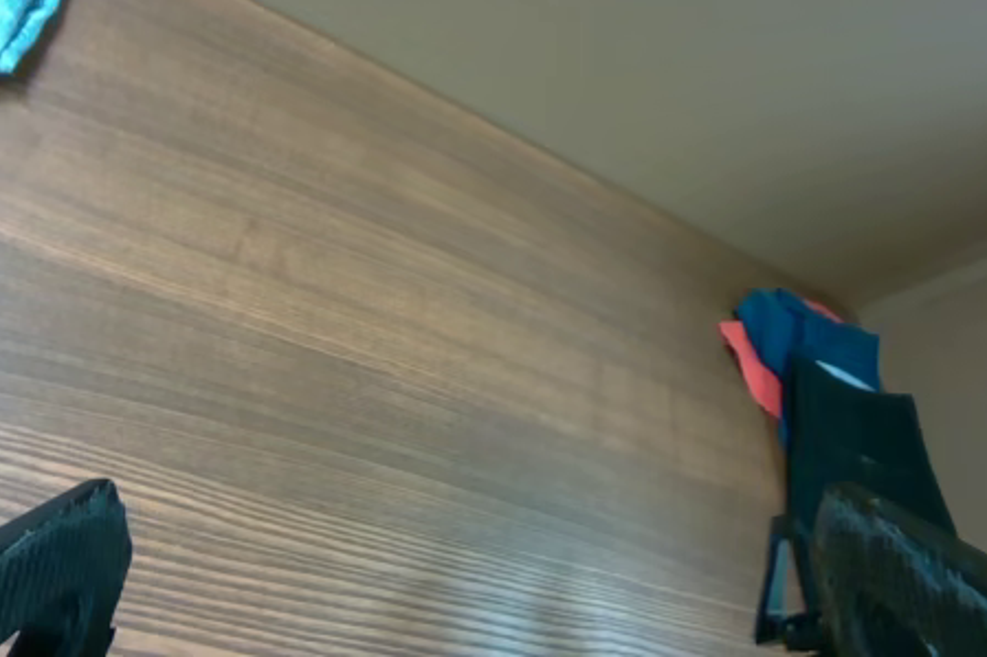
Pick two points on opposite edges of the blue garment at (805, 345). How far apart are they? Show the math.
Actual span: about 20.8 cm
Edge pixels: (738, 312), (879, 383)
Span in the image = sqrt((879 - 738)^2 + (383 - 312)^2) = 158 px
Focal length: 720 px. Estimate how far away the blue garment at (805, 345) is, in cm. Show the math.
Depth = focal length * actual span / span in the image = 720 * 20.8 / 158 = 94.8 cm
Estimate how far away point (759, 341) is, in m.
0.905
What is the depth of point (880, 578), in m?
0.080
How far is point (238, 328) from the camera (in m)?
0.537
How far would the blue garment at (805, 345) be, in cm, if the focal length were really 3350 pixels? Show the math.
Depth = focal length * actual span / span in the image = 3350 * 20.8 / 158 = 441.0 cm
